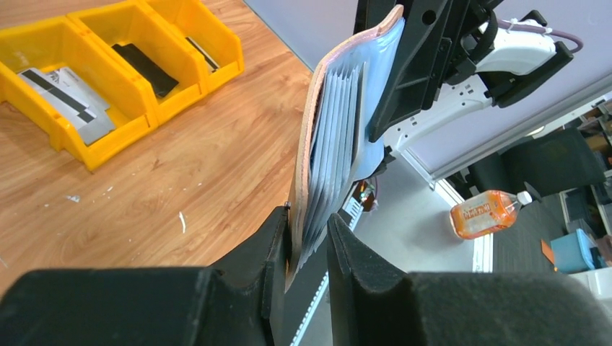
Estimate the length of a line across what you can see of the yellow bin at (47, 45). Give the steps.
True size ≈ 12.9 cm
Edges: (40, 127), (101, 49)
Size in the image = √((101 - 40)² + (127 - 49)²) = 99 px
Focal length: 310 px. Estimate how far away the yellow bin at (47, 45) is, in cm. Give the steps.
Depth = focal length × true size / size in the image = 310 × 12.9 / 99 = 40.4 cm
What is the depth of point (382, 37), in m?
0.149
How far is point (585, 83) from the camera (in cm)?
66.1
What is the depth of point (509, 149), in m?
2.528
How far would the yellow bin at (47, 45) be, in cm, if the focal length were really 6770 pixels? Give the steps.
Depth = focal length × true size / size in the image = 6770 × 12.9 / 99 = 882.2 cm
